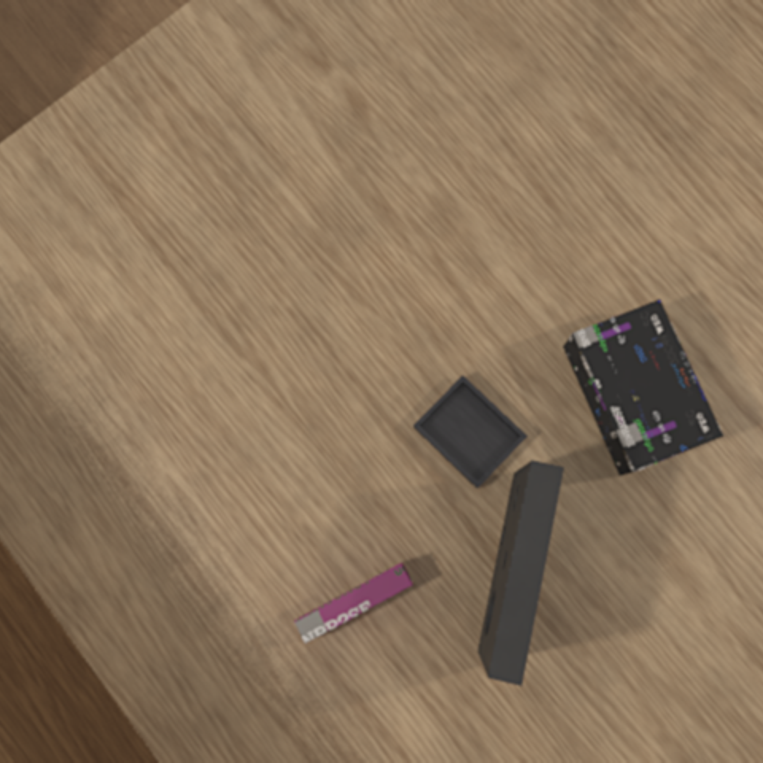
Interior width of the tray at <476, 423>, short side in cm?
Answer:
Approx. 5.8 cm
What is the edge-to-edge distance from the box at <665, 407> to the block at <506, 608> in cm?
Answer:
Approx. 6.8 cm
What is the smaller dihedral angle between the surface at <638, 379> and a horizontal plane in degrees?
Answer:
Approx. 0 deg
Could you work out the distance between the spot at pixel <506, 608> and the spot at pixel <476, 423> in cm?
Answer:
Approx. 20.6 cm
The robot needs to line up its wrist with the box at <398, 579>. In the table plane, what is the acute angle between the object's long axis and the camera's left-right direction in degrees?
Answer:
Approx. 28 deg
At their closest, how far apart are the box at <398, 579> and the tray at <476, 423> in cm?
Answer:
Approx. 9.5 cm
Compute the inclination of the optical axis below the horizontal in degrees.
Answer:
Approx. 79 deg
